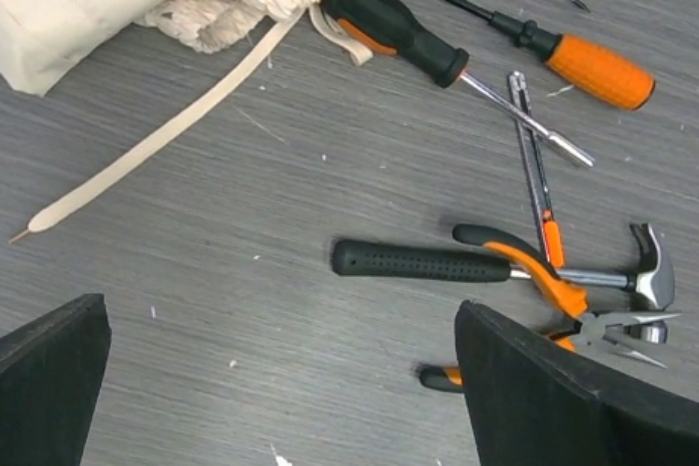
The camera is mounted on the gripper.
### what's the side-to-side gap from the fingers to the pliers at pixel x=599, y=330
A rough figure will do.
right 191 mm

### From fingertips to the screwdriver at pixel x=374, y=18, what's the distance? A rough figure will do.
236 mm

### If the hand keeps moving straight where it points, how far until the fingertips are level with the pliers at pixel x=599, y=330? A rough figure will do.
106 mm

